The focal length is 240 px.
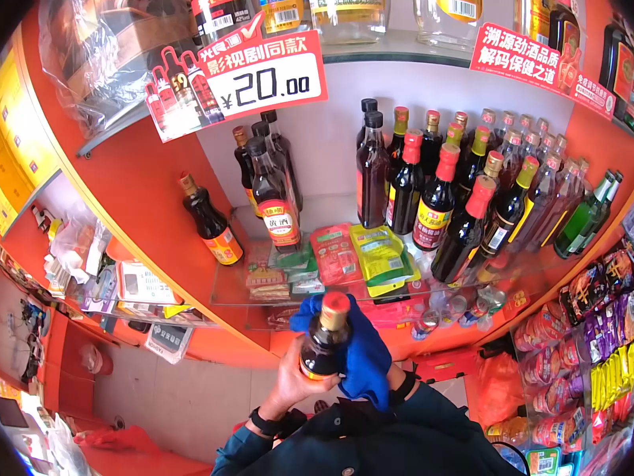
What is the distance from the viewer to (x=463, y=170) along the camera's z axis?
0.415 m

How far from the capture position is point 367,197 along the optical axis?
480 mm

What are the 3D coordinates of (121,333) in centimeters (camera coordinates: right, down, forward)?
(-107.1, 51.8, 92.4)

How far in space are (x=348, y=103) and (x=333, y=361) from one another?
1.496 ft

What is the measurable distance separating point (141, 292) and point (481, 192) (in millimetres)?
705

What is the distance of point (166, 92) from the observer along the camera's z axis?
5.67 inches

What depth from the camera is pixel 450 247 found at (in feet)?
1.201

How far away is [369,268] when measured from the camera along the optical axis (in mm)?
628

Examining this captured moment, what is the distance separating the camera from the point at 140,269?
474 mm

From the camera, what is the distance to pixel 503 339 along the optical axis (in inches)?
33.55

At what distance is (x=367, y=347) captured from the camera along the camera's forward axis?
28.5cm

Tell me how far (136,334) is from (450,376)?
5.574ft

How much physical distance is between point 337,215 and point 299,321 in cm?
44.5

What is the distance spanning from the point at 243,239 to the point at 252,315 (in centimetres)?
22.6

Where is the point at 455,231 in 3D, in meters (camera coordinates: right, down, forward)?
(0.220, -0.010, 0.345)

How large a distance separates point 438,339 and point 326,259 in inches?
26.88

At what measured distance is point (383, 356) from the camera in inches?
11.70

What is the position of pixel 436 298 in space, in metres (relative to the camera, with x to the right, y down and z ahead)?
(0.377, 0.193, 0.688)
